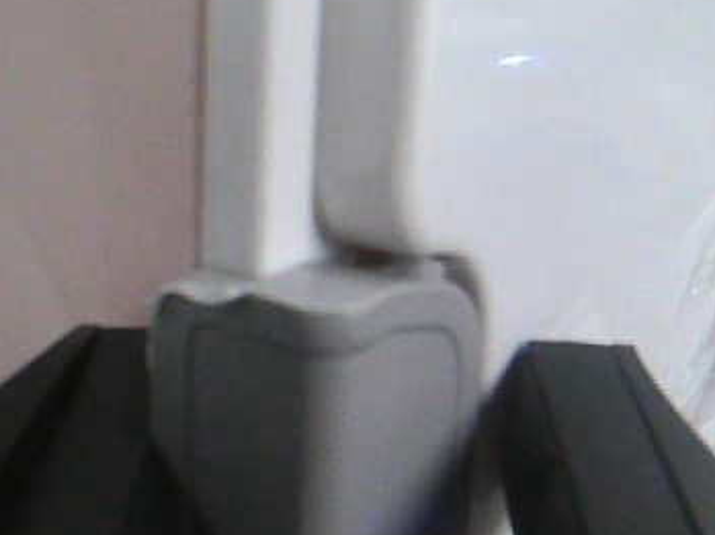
What is the depth value of the bin @ 564,48 in cm?
10.7cm
Distance of the spot at 550,150 from the lens in cm?
11.1cm
The spot at 185,46 is how far from the camera in cm?
8.7cm
What's the depth to the spot at 558,234 in cm?
11.8cm
